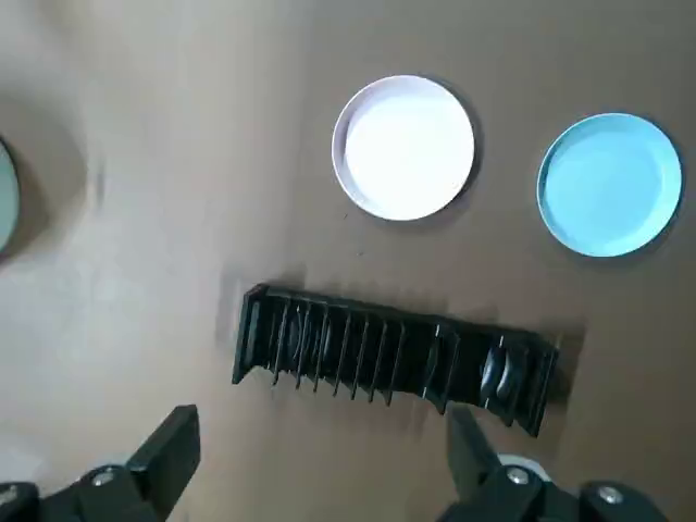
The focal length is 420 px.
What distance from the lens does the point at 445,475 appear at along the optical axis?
0.63 m

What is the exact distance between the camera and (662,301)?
0.58 m

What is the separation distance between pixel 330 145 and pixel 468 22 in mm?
240

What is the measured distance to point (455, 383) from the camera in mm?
579

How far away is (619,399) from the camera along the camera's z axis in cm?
60.0

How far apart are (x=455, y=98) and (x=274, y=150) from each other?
25.0 centimetres

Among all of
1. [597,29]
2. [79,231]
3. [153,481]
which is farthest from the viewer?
[79,231]

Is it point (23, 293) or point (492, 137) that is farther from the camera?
point (23, 293)

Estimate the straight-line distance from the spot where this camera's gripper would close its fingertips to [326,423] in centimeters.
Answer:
50.5

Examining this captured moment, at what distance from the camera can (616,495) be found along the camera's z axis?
88 mm

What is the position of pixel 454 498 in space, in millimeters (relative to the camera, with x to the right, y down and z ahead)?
(158, 356, 631)

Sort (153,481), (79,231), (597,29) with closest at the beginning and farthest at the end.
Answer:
(153,481) < (597,29) < (79,231)

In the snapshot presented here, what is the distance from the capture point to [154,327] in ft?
2.02

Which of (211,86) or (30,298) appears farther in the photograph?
(30,298)

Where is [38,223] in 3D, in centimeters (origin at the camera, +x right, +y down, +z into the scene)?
(-44.9, -5.7, 60.4)

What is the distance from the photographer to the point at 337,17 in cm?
55.2

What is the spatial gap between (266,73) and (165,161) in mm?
186

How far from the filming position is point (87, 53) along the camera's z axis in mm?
570

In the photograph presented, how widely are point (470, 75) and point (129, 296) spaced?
0.57 metres

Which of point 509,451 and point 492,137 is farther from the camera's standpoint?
point 509,451

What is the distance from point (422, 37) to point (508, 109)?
14.8cm

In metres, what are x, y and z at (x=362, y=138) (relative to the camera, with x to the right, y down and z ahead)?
(0.018, -0.168, 0.569)

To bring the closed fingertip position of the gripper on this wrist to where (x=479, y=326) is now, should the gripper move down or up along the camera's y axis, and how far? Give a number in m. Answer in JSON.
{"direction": "down", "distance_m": 0.034}

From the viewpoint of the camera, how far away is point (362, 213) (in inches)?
22.99

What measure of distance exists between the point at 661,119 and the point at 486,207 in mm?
251

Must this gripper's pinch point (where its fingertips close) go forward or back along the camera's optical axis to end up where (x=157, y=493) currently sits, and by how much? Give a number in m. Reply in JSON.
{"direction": "back", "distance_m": 0.047}

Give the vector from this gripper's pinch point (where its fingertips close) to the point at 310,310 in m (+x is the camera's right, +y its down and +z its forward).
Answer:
(-0.043, 0.009, 0.407)
